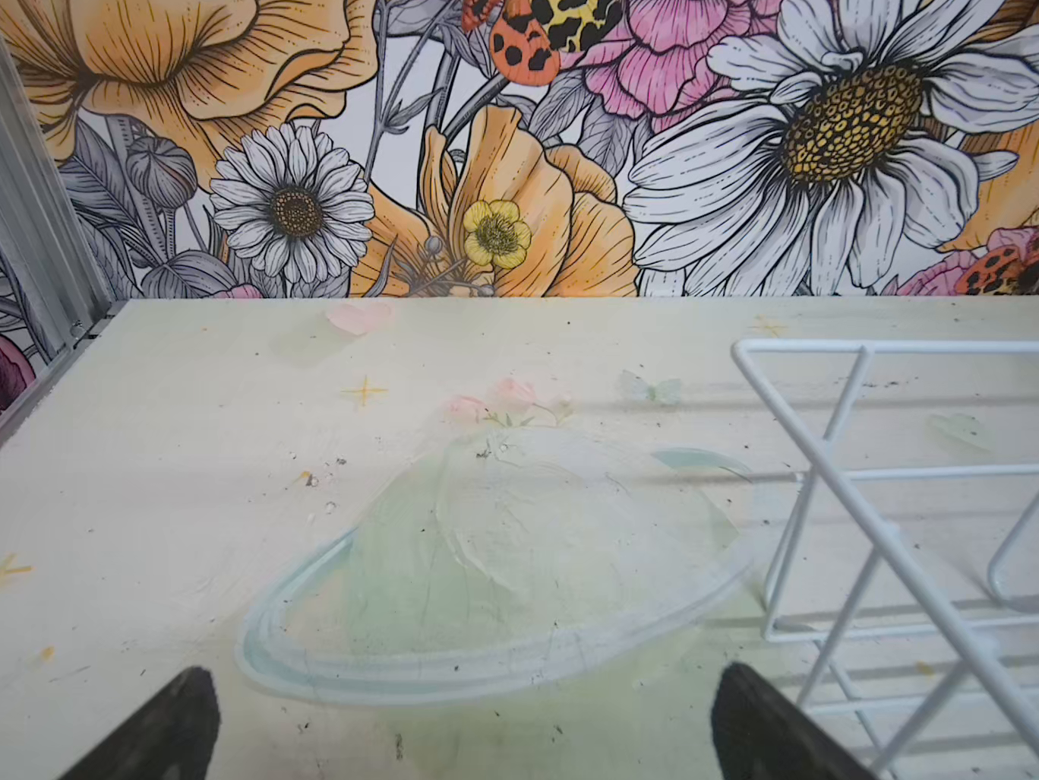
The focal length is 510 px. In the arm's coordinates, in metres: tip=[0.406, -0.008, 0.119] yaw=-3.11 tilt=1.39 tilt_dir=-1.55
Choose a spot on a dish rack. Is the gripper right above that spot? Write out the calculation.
Dish rack: pixel (969, 643)
Where the gripper would land: below the image
Offset right in the image ≈ 0.096 m
Offset up in the image ≈ 0.006 m
Image right, in the arm's axes = (cos(yaw), sin(yaw)) = (cos(-3.11), sin(-3.11)) = (-1.000, -0.032)
Image up, in the arm's axes = (-sin(yaw), cos(yaw)) = (0.032, -1.000)
Move = offset right × image right + offset up × image up = 0.096 × (-1.000, -0.032) + 0.006 × (0.032, -1.000) = (-0.096, -0.009) m
Target = tip + move = (0.406, -0.008) + (-0.096, -0.009) = (0.310, -0.017) m
Length of the move = √((-0.096)² + (-0.009)²) = 0.096 m
Lined up (within 0.02 m)? 0.096 ≥ 0.02, so no
